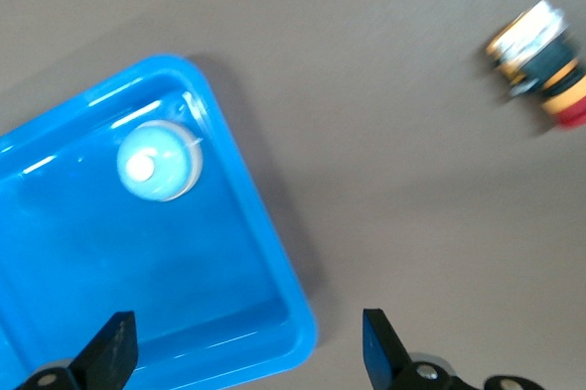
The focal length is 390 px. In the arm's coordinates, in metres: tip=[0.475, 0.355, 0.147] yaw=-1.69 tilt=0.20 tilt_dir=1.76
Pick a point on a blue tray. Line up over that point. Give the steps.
Blue tray: at (61, 249)
Spot straight below the gripper: (294, 218)
Error right in the picture: about -0.212 m
Error up in the picture: about -0.036 m
Picture right, in the arm's axes = (cos(yaw), sin(yaw)) = (cos(-1.69), sin(-1.69)) = (-0.119, -0.993)
Picture up, in the arm's axes = (-sin(yaw), cos(yaw)) = (0.993, -0.119)
Move = error right * picture right + error up * picture up = -0.212 * (-0.119, -0.993) + (-0.036) * (0.993, -0.119) = (-0.011, 0.215) m
Target = tip + move = (0.475, 0.355) + (-0.011, 0.215) = (0.464, 0.570) m
Length of the move = sqrt((-0.011)^2 + 0.215^2) = 0.215 m
Lined up before the move (within 0.02 m)? 0.215 >= 0.02, so no
